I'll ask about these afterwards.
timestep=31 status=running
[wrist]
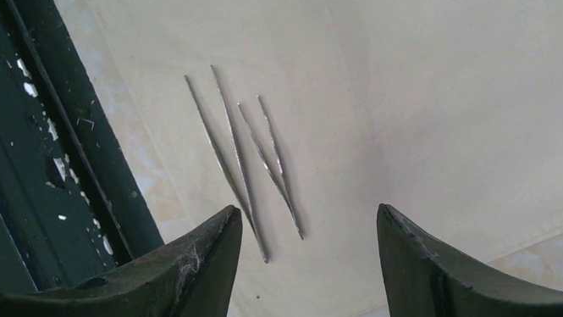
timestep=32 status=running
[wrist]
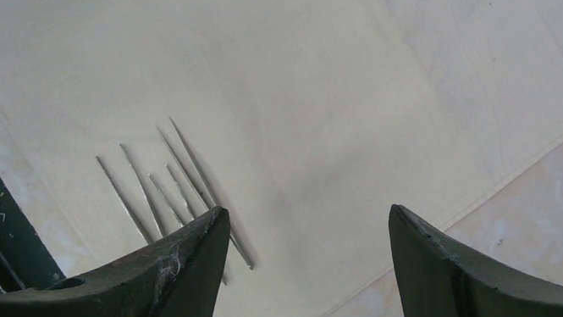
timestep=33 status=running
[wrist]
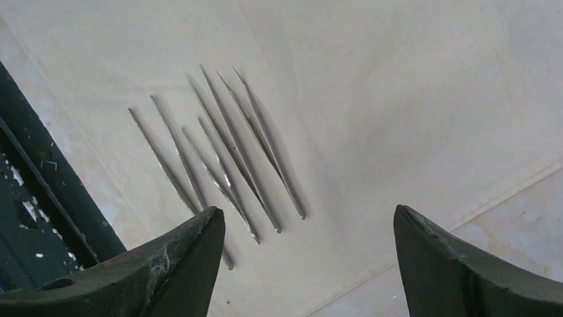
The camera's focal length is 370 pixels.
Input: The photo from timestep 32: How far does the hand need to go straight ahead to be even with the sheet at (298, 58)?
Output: 0.175 meters.
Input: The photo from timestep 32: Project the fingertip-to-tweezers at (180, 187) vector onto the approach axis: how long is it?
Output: 0.086 meters.
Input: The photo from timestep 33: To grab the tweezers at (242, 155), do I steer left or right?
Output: Left.
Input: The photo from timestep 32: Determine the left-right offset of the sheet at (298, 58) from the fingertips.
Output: Left: 0.012 meters.
